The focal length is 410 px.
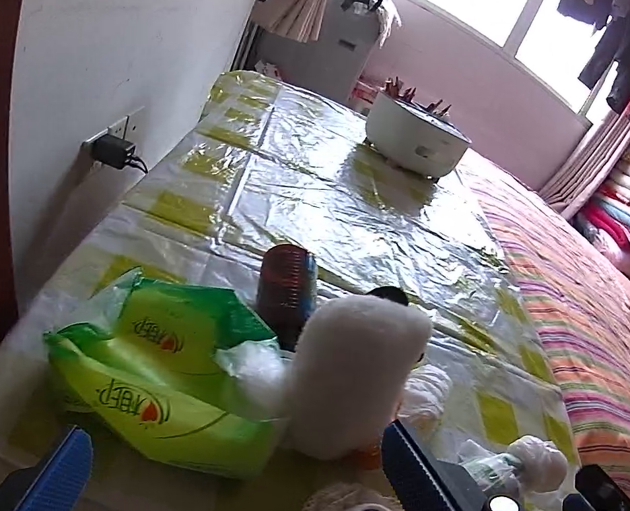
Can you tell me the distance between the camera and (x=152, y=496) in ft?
0.528

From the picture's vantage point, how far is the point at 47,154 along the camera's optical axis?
0.481m

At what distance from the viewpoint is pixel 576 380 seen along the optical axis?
50.3cm

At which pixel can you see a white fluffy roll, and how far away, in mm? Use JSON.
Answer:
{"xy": [346, 380], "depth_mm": 194}

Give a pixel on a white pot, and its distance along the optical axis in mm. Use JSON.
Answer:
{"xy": [413, 139], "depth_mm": 733}

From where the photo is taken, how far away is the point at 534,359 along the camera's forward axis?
0.468 metres

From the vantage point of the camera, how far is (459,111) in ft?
8.598

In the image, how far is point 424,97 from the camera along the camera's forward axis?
2583 mm

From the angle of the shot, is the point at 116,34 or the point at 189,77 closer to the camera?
the point at 116,34

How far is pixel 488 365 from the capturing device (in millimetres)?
397

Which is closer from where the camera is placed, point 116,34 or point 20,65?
point 20,65

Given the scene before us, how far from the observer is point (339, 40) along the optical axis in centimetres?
191.1

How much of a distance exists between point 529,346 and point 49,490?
1.812ft

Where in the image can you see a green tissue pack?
(162, 380)

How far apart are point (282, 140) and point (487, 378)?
450 mm

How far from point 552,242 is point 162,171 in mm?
1066

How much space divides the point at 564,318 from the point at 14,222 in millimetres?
899

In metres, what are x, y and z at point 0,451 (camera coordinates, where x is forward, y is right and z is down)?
(0.136, -0.151, 0.092)

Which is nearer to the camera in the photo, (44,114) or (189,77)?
(44,114)

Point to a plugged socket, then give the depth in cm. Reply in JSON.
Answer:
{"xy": [113, 148], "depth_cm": 62.2}

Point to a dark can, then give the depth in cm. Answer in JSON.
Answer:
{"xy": [285, 279], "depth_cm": 27.9}

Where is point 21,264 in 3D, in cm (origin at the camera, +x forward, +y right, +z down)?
(50.4, -44.3, 0.0)
